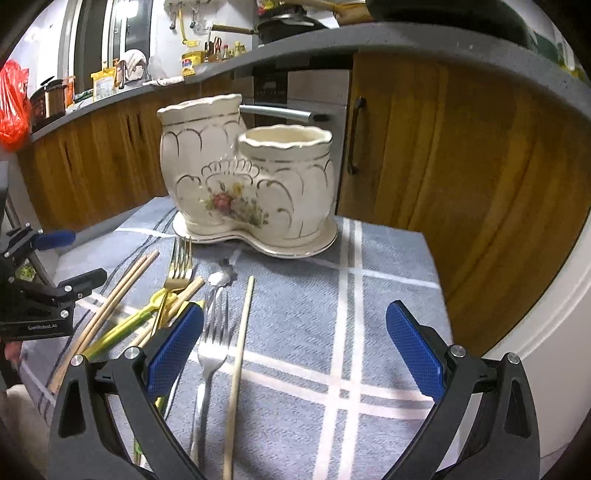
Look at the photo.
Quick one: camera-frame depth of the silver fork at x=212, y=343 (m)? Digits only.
0.156
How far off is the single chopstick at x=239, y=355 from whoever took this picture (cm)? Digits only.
14.9
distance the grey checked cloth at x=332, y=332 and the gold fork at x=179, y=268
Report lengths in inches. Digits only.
6.2
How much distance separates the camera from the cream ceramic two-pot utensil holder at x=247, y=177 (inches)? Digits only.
6.8
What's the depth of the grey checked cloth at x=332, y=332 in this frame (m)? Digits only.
0.168
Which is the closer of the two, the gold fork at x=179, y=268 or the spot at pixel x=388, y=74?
gold fork at x=179, y=268
